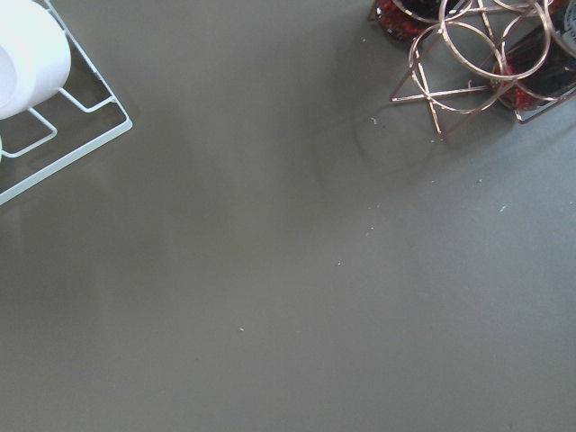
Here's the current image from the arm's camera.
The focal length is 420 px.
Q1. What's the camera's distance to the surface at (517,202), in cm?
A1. 40.9

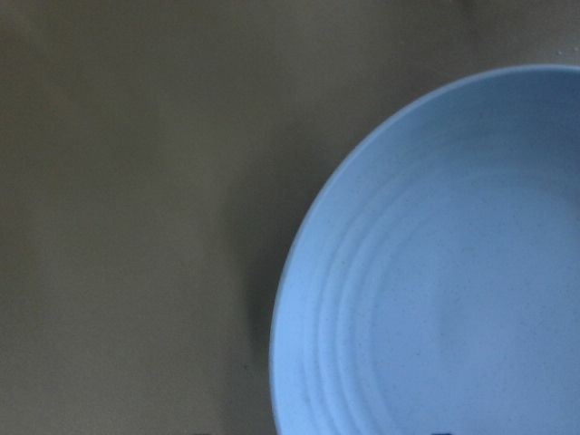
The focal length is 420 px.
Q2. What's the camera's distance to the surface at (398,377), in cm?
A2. 18.4

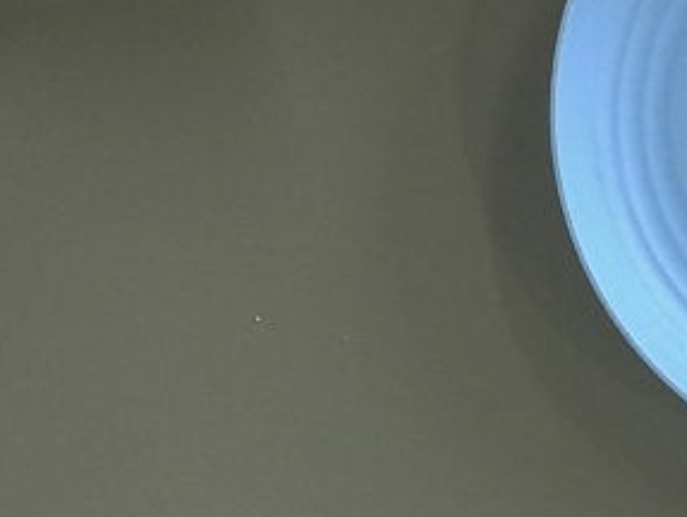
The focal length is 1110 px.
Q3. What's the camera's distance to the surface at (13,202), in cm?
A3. 38.8

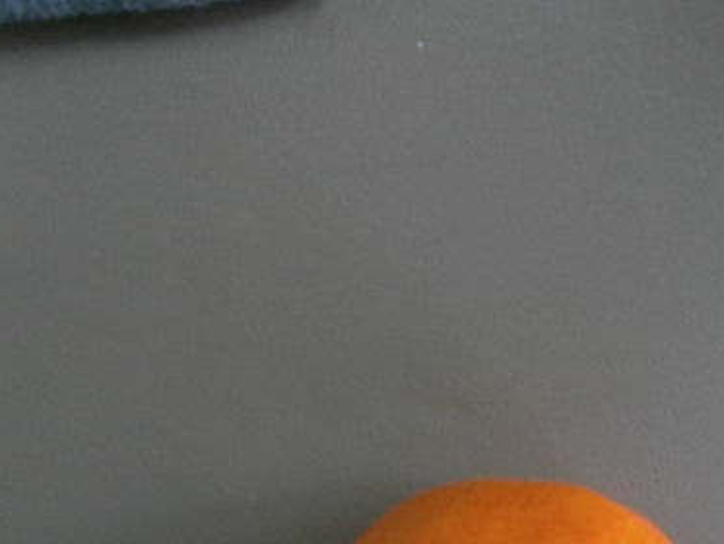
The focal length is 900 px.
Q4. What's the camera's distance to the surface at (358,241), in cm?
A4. 17.0

